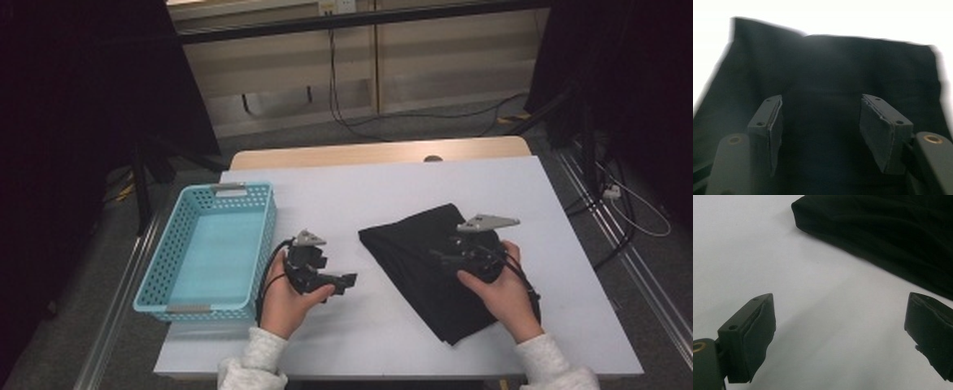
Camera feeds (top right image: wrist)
1. How far apart are point (x=810, y=76) and point (x=855, y=28) in real space, point to point (cm)? Reply in plain English.
The distance separating point (x=810, y=76) and point (x=855, y=28) is roughly 10.2 centimetres.
2. What's the camera depth reading for the cloth at (x=828, y=69) (cm)? Reply in plain English.
Measured from the camera, the cloth at (x=828, y=69) is 16.8 centimetres away.
3. Need the farther of point (x=897, y=68) and point (x=855, y=28) from the camera. Reply in plain English.
Between point (x=897, y=68) and point (x=855, y=28), the greater distance from the camera belongs to point (x=855, y=28).
